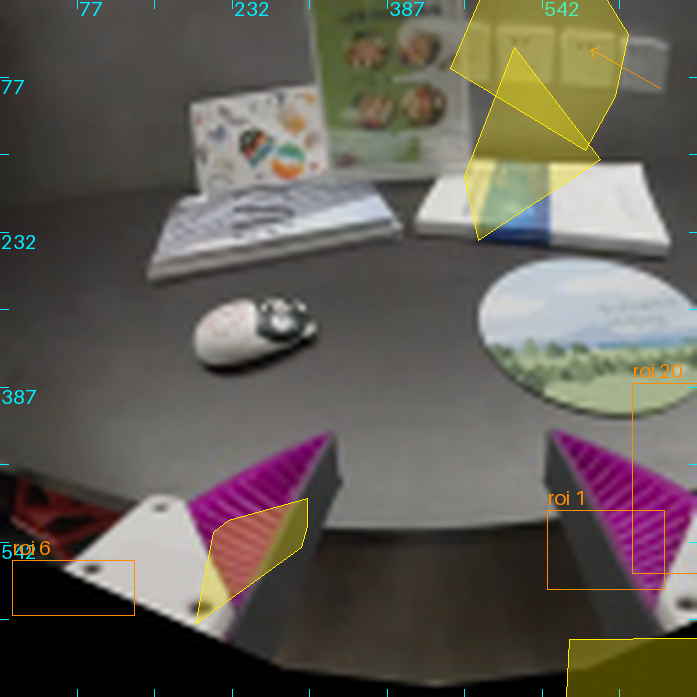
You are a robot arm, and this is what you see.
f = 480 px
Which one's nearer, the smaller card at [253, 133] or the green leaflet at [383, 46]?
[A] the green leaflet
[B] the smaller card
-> [A]
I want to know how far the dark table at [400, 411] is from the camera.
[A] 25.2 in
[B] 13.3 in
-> [B]
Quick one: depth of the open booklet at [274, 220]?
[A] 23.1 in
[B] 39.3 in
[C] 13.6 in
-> [A]
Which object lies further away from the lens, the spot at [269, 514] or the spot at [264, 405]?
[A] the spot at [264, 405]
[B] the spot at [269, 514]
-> [A]
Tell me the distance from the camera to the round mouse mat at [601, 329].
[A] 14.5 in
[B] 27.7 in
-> [A]
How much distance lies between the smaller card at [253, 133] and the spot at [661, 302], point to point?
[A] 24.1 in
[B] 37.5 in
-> [A]
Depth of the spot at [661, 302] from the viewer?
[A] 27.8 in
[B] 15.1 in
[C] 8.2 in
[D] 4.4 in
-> [B]
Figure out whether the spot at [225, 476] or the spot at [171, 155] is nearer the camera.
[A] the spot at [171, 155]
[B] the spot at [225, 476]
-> [B]
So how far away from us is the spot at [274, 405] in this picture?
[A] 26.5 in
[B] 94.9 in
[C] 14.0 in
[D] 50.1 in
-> [C]
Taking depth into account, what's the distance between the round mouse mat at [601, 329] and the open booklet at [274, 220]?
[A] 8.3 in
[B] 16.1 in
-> [B]
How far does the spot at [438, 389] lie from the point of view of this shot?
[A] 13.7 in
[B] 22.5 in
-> [A]
